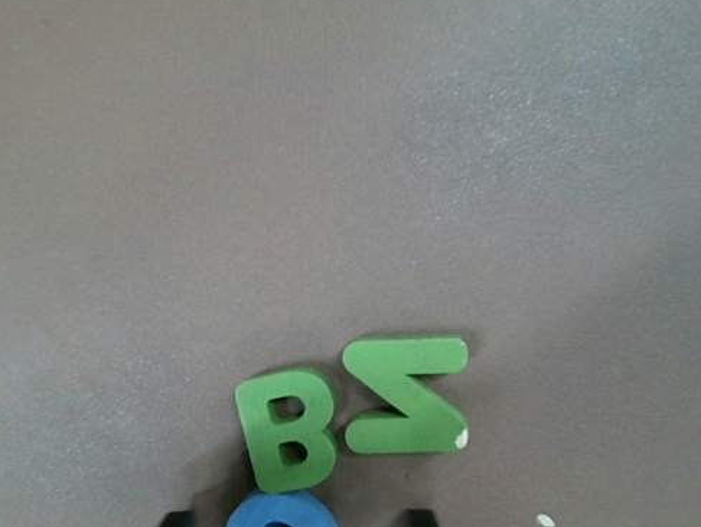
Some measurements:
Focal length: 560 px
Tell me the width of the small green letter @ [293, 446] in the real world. I'd estimate 2.2 centimeters.
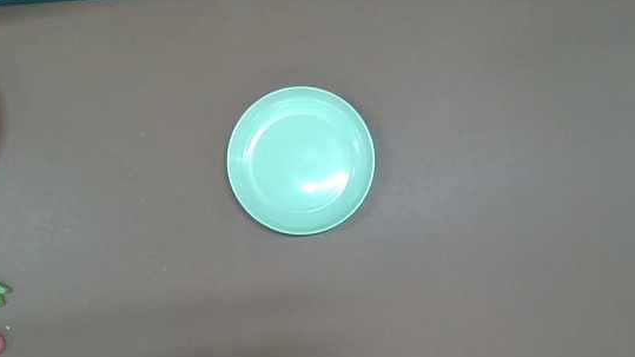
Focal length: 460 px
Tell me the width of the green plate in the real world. I'd estimate 19.6 centimeters.
